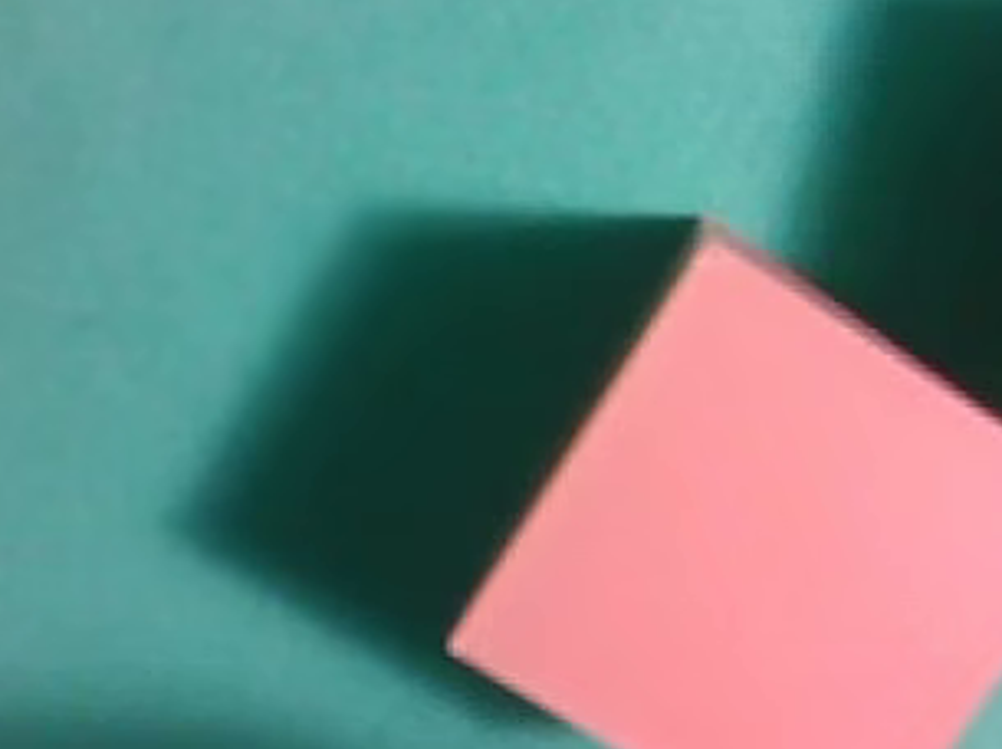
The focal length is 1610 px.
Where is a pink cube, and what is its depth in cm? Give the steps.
Location: (783, 550)
Edges: (575, 435), (986, 695)
Size in pixels = sqrt((986 - 575)**2 + (695 - 435)**2) = 486 px
Real size ~ 3.0 cm
Distance = focal length * real size / size in pixels = 1610 * 3.0 / 486 = 9.9 cm
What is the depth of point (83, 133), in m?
0.123
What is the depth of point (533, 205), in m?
0.124
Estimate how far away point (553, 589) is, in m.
0.100
